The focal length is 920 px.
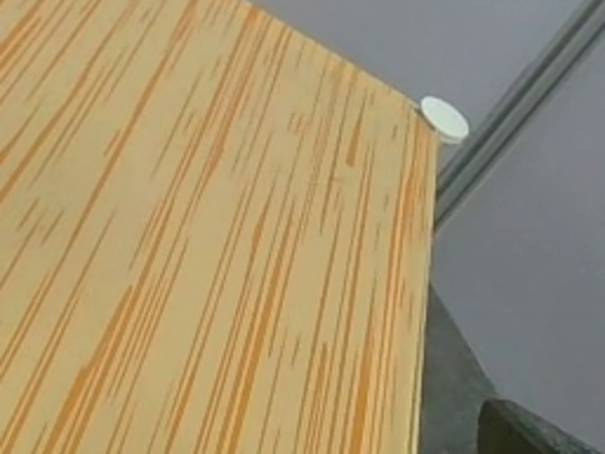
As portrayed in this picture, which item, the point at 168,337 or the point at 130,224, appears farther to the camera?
the point at 130,224

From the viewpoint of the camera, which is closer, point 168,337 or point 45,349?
point 45,349

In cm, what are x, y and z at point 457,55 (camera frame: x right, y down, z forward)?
(14.7, -16.3, 90.8)

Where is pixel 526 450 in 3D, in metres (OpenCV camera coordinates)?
(0.029, 0.029, 0.120)

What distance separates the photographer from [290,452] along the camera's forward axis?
34.1 cm

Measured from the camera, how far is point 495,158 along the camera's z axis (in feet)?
3.403

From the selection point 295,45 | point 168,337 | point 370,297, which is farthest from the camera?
point 295,45

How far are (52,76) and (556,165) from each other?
675 mm

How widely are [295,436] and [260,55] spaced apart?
25.2cm

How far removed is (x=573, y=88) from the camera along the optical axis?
0.972 m

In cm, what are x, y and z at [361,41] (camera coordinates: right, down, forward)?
(5.0, -16.3, 83.3)

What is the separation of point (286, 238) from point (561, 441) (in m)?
0.310

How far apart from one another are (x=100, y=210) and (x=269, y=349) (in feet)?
0.297

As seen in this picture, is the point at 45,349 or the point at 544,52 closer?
the point at 45,349

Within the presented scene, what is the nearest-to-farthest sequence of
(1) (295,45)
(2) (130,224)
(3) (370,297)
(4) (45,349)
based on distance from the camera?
(4) (45,349) → (2) (130,224) → (3) (370,297) → (1) (295,45)

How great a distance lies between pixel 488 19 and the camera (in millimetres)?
888

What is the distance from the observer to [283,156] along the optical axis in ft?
1.545

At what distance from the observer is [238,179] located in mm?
439

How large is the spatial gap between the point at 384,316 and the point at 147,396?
138 millimetres

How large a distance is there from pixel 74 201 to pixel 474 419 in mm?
633

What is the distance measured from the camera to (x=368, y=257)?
0.449 m

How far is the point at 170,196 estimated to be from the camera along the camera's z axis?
0.407 meters

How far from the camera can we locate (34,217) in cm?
35.7
